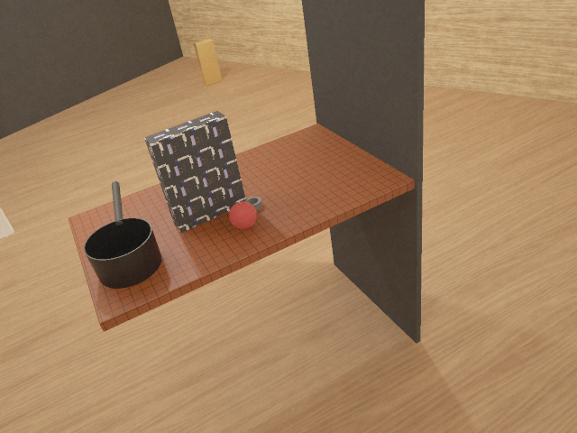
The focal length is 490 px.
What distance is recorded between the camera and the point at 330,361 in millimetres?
1800

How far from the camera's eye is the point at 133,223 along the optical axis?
4.256 feet

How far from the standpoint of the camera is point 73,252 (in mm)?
2615

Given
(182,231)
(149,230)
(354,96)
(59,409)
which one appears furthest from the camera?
(59,409)

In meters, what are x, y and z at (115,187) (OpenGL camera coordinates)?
(-0.489, 0.083, -1.389)

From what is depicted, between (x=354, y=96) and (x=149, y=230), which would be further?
(x=354, y=96)

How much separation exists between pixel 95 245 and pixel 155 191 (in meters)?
0.358

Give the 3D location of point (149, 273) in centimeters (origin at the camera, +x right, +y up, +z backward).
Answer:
(-34.8, -14.3, -122.6)

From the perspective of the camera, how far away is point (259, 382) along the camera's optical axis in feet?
5.804

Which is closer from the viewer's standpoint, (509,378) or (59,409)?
(509,378)

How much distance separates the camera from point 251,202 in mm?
1434

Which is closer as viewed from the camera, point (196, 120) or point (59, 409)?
point (196, 120)

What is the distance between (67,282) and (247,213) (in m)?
1.516

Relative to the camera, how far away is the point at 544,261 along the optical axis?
2053mm

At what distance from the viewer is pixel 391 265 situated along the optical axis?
68.57 inches

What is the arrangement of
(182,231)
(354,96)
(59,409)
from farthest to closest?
(59,409) > (354,96) > (182,231)

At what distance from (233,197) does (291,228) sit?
0.213 meters

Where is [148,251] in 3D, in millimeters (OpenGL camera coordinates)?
(-345, -85, -1206)

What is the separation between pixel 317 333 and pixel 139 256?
943 mm

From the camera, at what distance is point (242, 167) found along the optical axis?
162.7cm

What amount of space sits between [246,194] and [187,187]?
0.221m

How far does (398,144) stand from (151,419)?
4.100 ft

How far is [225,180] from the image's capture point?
1.370m
